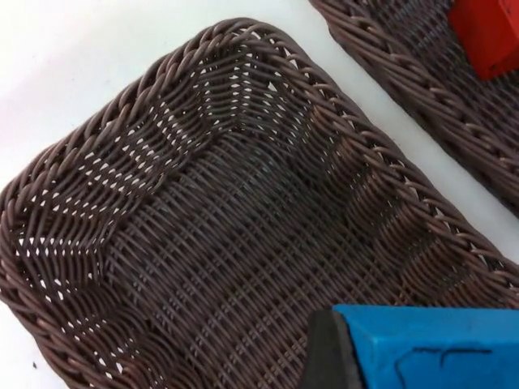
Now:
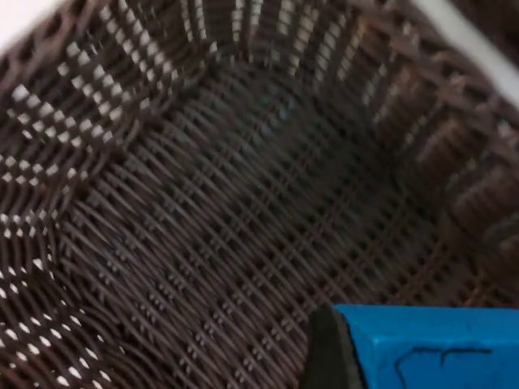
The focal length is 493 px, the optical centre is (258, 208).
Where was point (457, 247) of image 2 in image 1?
[388, 264]
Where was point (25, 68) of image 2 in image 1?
[94, 139]
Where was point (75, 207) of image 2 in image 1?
[118, 236]
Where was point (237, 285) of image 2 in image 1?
[231, 292]
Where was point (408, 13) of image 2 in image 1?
[345, 106]
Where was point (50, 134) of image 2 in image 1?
[105, 184]
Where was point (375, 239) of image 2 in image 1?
[331, 258]
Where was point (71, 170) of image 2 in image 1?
[116, 209]
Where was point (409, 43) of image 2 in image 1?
[346, 124]
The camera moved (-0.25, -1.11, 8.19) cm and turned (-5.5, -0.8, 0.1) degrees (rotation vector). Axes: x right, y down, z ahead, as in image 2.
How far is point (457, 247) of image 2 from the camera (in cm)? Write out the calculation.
Match in image 1: (388, 264)
Lens distortion: small
Corrected for the turn = (388, 264) rotated by (5.5, 0.8, -0.1) degrees = (395, 216)
Disparity in x = 395 - 457 = -62 px
Pixels from centre = 395 - 258 = 137 px
Depth = (focal length × move right - pixels from centre × move ahead) / disparity = (493 × (-0.25) - 137 × 8.19) / (-62) = (-123.25 - 1122.03) / (-62) = -1245.28 / (-62) = 20.1 cm
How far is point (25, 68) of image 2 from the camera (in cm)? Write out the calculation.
Match in image 1: (94, 139)
Lens distortion: small
Corrected for the turn = (94, 139) rotated by (5.5, 0.8, -0.1) degrees = (99, 91)
Disparity in x = 99 - 25 = 74 px
Pixels from centre = 99 - 258 = -159 px
Depth = (focal length × move right - pixels from centre × move ahead) / disparity = (493 × (-0.25) - (-159) × 8.19) / 74 = (-123.25 - (-1302.21)) / 74 = 1178.96 / 74 = 15.9 cm
